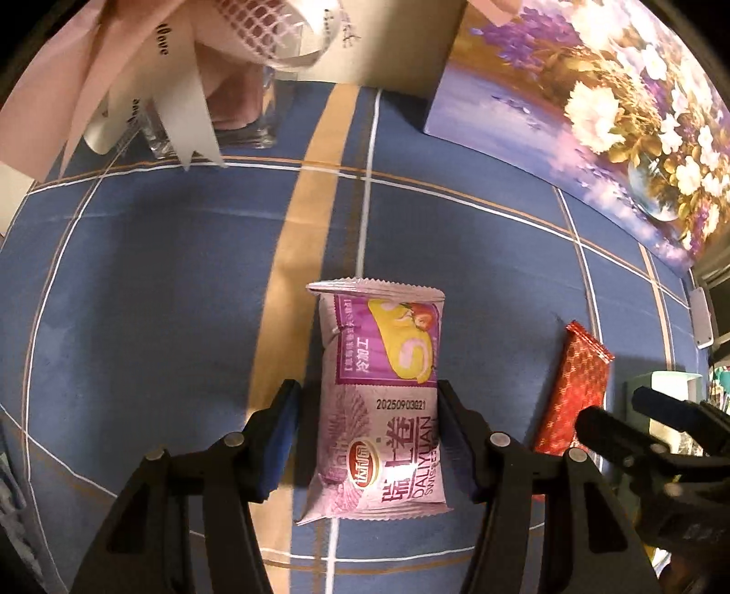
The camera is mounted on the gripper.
[request] Which is closest to the camera between the surface at x=416, y=187 and the pink packet at pixel x=381, y=398?
[reply] The pink packet at pixel x=381, y=398.
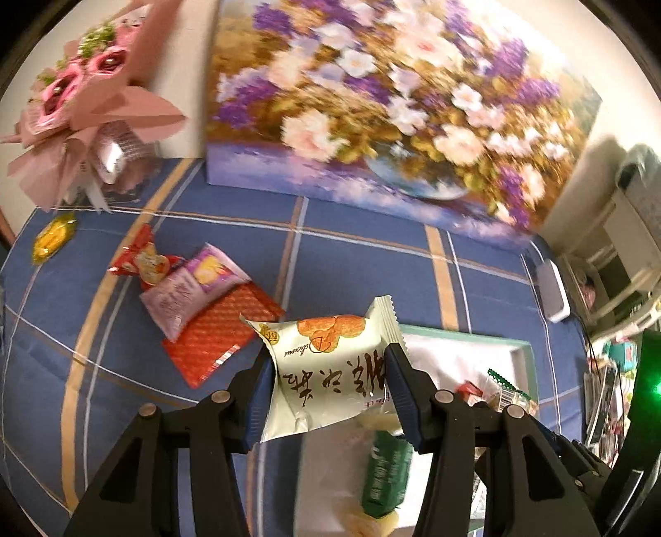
[request] Which is closest to the camera between the flower painting at pixel x=372, y=116 and the surface at x=126, y=378?
[reply] The surface at x=126, y=378.
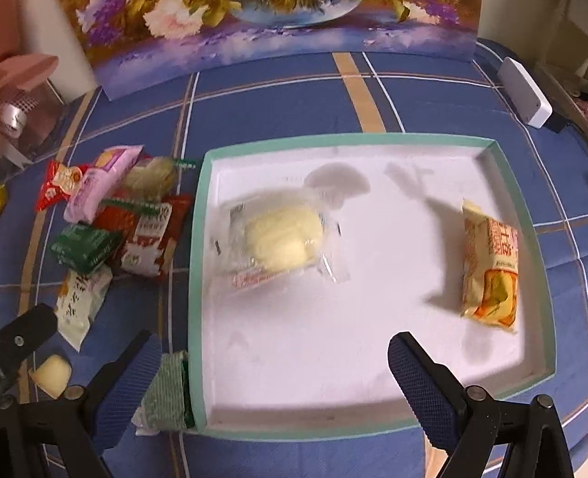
[request] Which is closest to the camera between the surface at x=331, y=352 and the white tray at pixel x=359, y=140?
[reply] The surface at x=331, y=352.
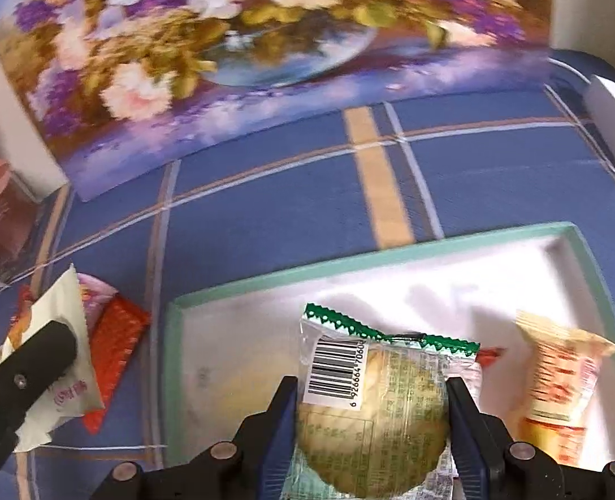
[request] Which is closest to the camera between the cream-and-red pack at pixel x=561, y=375 and the tray at pixel x=363, y=262?
[reply] The cream-and-red pack.
